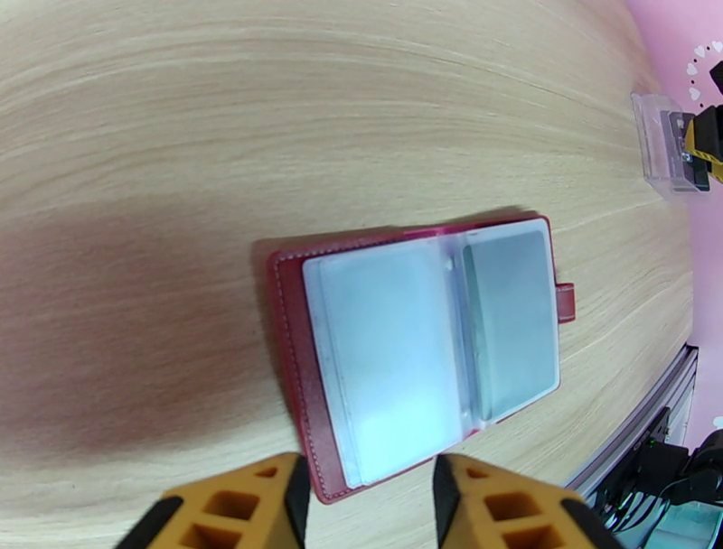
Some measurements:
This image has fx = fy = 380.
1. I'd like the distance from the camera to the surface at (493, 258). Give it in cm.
approximately 16.6cm
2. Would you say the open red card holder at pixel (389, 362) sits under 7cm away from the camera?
no
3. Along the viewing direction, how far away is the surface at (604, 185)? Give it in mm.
approximately 242mm
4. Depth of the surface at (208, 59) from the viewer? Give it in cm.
approximately 11.8cm
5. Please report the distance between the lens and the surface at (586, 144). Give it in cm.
approximately 23.3cm
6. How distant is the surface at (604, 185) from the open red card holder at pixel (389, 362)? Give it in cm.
approximately 22.7cm
